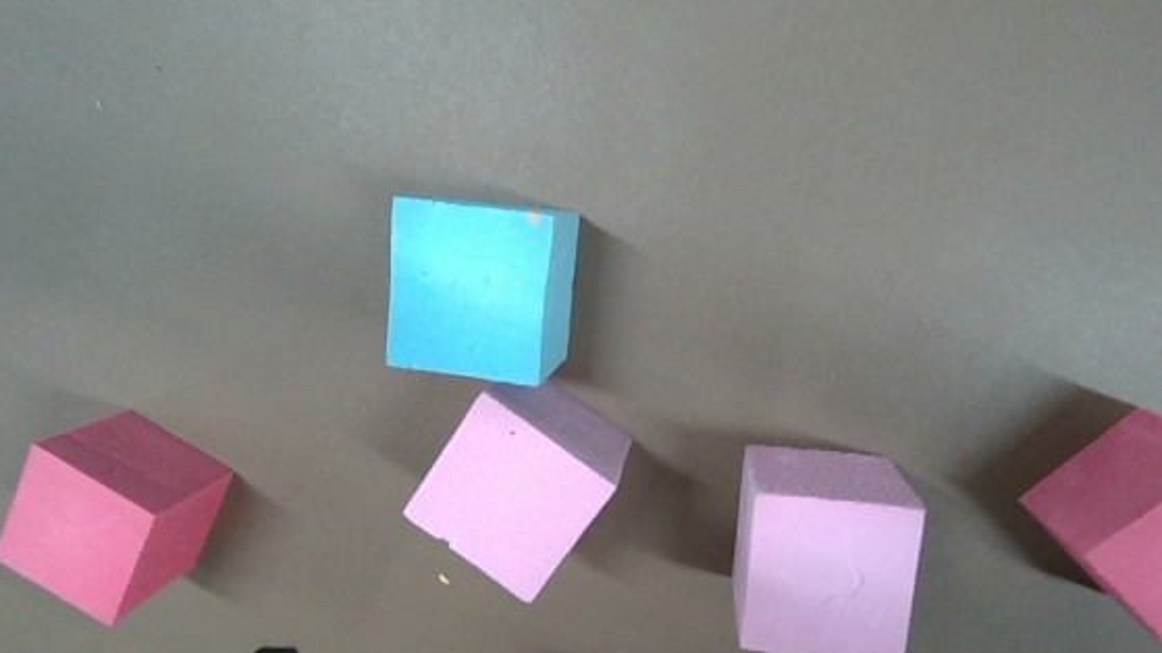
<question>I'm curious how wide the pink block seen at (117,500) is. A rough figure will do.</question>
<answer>8 cm.</answer>
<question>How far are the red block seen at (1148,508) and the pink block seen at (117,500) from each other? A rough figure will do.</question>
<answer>39 cm.</answer>
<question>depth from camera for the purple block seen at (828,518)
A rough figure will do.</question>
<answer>29 cm.</answer>
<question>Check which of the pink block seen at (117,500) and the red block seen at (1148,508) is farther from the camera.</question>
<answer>The pink block.</answer>
